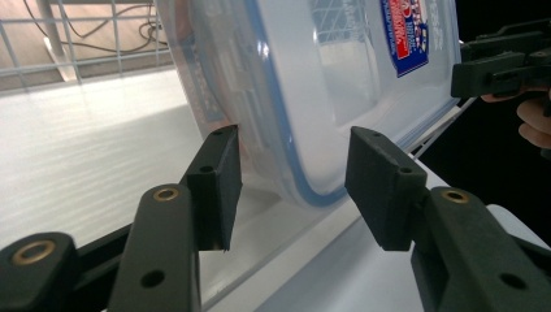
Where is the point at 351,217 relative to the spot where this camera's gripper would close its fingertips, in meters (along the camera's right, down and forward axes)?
(0.099, 0.086, 0.291)

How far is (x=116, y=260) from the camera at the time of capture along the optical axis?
0.07 m

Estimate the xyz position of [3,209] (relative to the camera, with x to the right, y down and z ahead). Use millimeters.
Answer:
(-281, 55, 289)

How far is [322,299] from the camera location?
1.078ft

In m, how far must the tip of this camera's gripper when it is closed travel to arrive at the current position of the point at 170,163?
0.32

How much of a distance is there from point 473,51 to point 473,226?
24.2cm

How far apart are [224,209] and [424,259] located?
5.6cm

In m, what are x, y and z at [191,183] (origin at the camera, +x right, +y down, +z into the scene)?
(-0.023, 0.008, 0.079)

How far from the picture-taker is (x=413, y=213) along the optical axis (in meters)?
0.08

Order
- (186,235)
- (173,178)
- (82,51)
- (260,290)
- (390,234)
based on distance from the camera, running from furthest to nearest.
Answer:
(82,51) > (173,178) > (260,290) > (390,234) > (186,235)

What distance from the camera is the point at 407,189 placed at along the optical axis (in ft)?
0.26

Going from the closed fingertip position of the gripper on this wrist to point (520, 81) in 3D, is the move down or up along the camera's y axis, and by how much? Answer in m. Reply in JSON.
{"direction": "up", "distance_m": 0.055}

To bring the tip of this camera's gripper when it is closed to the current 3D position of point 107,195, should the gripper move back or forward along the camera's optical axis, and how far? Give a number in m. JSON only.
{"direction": "forward", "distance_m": 0.217}

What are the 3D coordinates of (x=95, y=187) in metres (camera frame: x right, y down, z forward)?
(-0.213, 0.037, 0.332)

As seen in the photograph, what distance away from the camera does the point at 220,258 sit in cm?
31.1

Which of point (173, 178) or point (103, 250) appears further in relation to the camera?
point (173, 178)

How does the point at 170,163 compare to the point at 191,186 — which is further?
the point at 170,163

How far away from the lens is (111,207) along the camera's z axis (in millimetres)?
320

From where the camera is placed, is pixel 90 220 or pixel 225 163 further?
pixel 90 220

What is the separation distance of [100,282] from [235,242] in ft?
0.91

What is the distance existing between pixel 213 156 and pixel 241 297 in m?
0.25

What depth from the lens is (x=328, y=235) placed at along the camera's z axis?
0.37 meters

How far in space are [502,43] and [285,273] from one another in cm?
30.1

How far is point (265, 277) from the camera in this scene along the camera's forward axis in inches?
12.27

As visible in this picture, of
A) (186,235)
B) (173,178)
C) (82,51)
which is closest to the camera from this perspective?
(186,235)

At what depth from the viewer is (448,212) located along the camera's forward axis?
6.7 centimetres

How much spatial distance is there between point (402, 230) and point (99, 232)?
316mm
